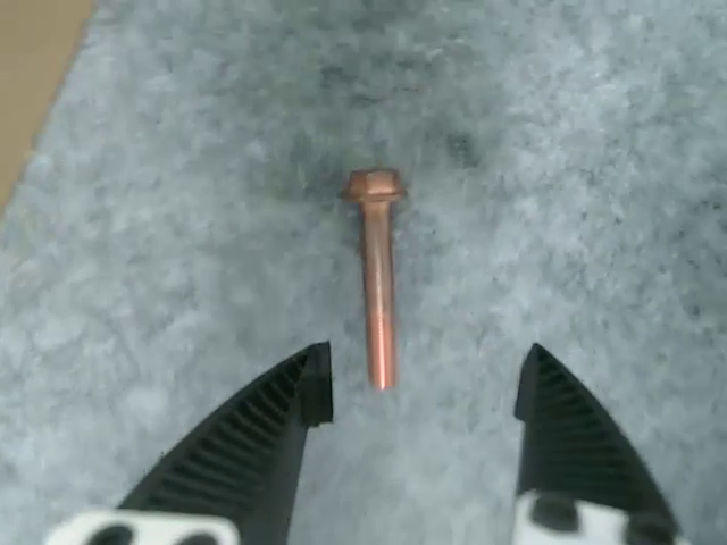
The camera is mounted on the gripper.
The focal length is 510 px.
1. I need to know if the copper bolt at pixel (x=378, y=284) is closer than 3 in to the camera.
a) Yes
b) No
b) No
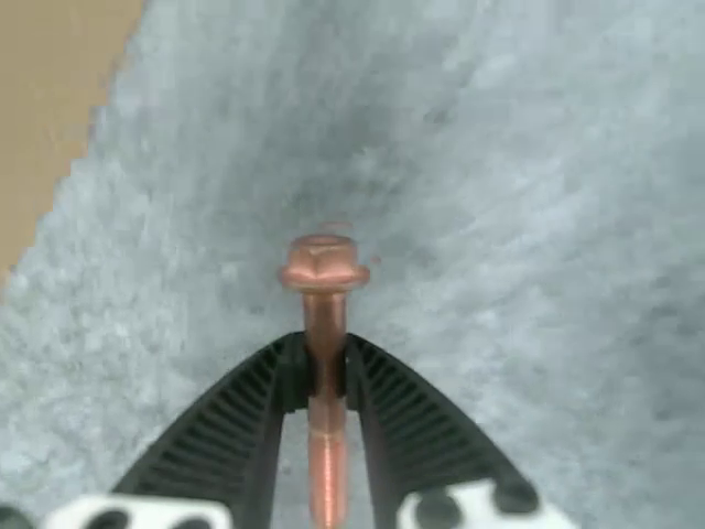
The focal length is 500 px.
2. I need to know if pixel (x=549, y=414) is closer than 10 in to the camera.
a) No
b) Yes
b) Yes
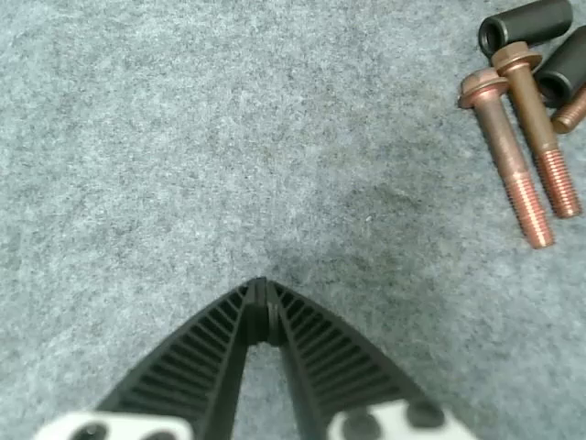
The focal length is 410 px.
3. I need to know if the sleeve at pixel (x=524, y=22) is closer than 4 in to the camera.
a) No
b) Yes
a) No
